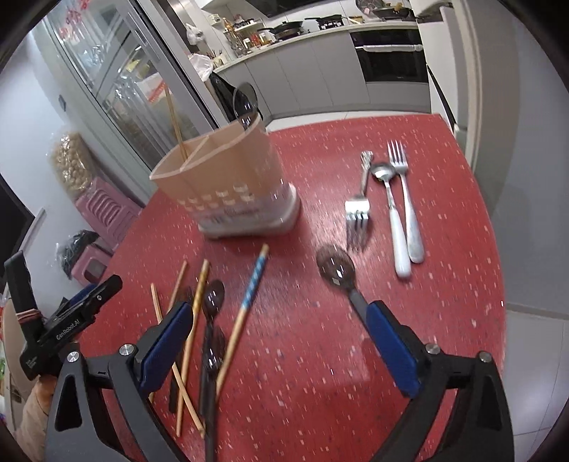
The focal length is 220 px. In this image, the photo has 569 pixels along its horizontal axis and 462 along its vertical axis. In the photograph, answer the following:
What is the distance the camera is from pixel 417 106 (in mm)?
1182

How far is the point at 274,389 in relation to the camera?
163 mm

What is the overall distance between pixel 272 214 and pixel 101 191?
1448 mm

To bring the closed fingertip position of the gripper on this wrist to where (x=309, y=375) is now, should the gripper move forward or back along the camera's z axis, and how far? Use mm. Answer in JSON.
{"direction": "forward", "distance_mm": 31}

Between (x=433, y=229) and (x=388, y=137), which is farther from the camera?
(x=388, y=137)

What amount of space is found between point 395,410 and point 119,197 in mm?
1649

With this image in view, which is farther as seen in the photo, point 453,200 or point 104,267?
point 104,267

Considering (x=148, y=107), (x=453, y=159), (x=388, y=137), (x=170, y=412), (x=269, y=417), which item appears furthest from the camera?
(x=148, y=107)

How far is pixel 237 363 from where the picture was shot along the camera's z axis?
19.1cm

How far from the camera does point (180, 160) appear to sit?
0.881ft

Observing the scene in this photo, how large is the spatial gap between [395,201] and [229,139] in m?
0.213

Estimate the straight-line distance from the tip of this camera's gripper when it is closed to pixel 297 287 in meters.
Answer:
0.091

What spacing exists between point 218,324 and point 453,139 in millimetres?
442

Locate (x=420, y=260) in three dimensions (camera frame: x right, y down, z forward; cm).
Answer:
(13.4, 1.7, 17.5)

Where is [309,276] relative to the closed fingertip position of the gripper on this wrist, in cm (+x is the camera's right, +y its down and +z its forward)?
(3.0, -0.2, 9.1)

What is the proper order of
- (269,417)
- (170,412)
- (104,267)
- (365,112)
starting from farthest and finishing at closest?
1. (365,112)
2. (104,267)
3. (170,412)
4. (269,417)

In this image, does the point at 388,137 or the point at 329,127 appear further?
the point at 329,127

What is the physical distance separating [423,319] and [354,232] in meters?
0.112

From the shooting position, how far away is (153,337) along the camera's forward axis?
7.3cm

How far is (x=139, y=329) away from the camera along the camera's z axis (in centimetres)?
26.9

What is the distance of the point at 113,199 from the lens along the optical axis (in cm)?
114.7

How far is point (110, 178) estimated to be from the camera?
1.106 metres

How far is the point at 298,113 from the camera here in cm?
183.3

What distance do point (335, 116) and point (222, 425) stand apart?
1960mm

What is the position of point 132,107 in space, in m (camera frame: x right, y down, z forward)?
(-0.576, -0.536, 0.592)

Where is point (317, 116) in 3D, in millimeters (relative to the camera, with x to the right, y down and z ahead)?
(346, -1134, 1706)

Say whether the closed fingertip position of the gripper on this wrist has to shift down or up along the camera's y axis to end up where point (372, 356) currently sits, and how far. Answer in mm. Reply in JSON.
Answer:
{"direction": "down", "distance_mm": 57}
